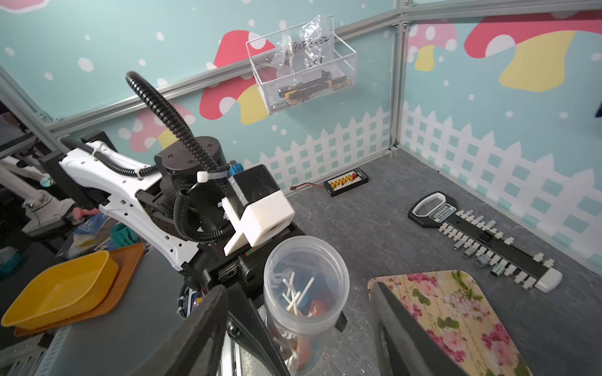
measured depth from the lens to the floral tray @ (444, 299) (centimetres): 43.3
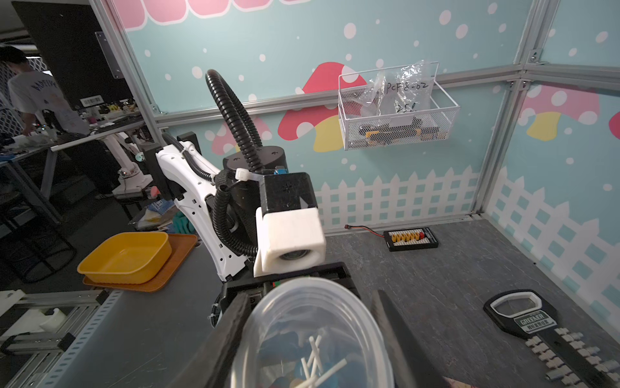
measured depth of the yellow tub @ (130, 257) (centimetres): 76.2
